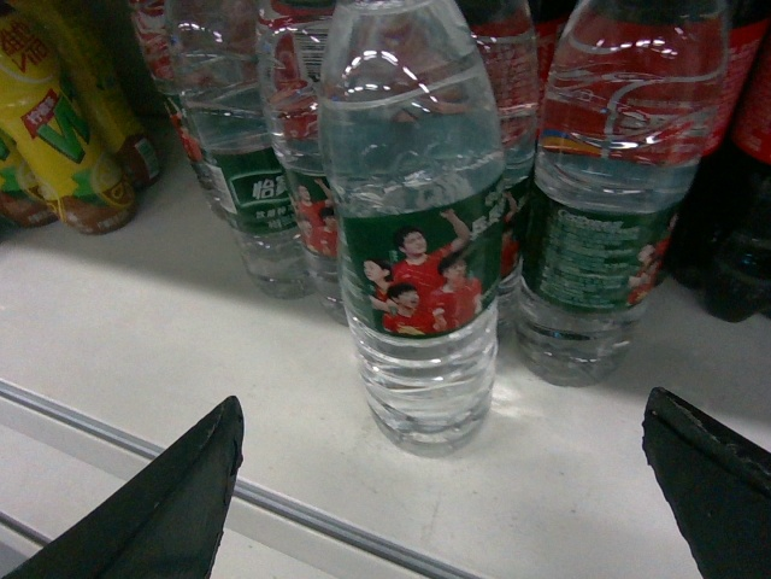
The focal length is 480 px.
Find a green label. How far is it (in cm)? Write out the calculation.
Pixel: (590, 259)
Edge pixels: (528, 244), (660, 263)
Apparent size = √((660 − 528)² + (263 − 244)²) = 133 px
Actual size ≈ 5.7 cm
Distance from the camera = focal length × actual size ÷ apparent size = 480 × 5.7 ÷ 133 = 20.6 cm
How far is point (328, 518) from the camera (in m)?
0.232
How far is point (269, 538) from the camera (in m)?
0.232
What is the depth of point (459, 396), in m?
0.208
